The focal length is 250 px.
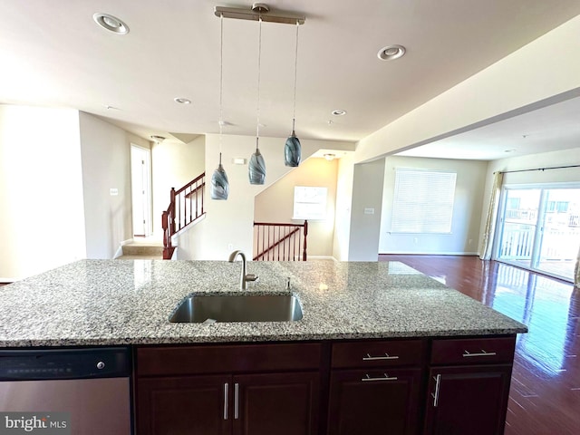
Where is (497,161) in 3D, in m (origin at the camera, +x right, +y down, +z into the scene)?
(5.48, -1.47, 6.71)

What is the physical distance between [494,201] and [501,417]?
6.83 m

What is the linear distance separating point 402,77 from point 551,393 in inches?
116

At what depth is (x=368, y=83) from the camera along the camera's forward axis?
7.86 feet

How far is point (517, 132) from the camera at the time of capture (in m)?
3.93

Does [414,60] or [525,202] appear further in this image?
[525,202]

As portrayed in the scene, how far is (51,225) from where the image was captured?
377 centimetres

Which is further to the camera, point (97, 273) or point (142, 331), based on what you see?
point (97, 273)

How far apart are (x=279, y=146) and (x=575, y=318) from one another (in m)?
5.17

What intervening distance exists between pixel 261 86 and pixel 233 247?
3.22 meters

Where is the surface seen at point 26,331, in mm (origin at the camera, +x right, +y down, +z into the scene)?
(-1110, 480, 1069)

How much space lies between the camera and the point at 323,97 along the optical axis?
278 centimetres

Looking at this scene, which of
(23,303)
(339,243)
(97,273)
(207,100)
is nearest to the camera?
(23,303)

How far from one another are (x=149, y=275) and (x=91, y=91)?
2.44m

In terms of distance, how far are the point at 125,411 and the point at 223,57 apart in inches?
92.6

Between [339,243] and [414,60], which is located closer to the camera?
[414,60]

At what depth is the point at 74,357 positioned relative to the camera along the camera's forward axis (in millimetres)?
1065

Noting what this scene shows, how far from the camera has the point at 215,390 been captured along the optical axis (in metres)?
1.15

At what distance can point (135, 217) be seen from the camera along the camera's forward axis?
5641 mm

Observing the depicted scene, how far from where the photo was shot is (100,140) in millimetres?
4070

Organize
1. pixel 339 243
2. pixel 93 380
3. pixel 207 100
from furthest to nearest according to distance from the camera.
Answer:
pixel 339 243
pixel 207 100
pixel 93 380

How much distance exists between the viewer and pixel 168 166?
6004 millimetres

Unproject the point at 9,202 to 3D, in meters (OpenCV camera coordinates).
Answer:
(-4.07, -0.22, 3.68)
